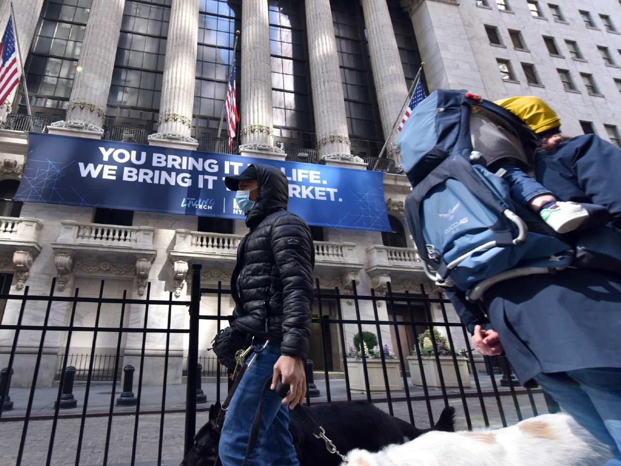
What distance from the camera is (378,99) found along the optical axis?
22.3m

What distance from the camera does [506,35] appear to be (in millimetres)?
28457

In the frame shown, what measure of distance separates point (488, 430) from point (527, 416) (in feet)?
13.7

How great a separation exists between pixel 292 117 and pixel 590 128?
73.0 feet

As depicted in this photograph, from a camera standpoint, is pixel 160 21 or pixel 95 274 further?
pixel 160 21

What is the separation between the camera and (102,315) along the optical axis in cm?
1405

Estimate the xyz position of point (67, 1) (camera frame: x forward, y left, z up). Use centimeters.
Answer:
(1971, 1403, 1333)

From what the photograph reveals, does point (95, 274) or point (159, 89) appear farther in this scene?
point (159, 89)

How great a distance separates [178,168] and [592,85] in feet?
105

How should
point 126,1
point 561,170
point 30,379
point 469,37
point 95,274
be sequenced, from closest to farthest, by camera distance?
point 561,170 → point 30,379 → point 95,274 → point 126,1 → point 469,37

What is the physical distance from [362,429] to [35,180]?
51.3 feet

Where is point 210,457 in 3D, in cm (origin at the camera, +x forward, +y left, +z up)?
(200, 57, -128)

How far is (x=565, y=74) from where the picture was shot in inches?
1143

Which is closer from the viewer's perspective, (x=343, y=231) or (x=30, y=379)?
(x=30, y=379)

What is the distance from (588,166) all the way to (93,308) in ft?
53.2

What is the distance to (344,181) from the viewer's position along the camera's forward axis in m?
17.4

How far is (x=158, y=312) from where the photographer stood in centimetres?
1342

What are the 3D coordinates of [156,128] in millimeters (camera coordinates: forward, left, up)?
(18077, 7999, 5411)

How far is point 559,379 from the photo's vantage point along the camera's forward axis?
137 centimetres

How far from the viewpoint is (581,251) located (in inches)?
50.9

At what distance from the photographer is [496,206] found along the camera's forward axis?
1379 millimetres

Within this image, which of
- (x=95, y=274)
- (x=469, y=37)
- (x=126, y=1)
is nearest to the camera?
(x=95, y=274)

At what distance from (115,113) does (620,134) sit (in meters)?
34.1
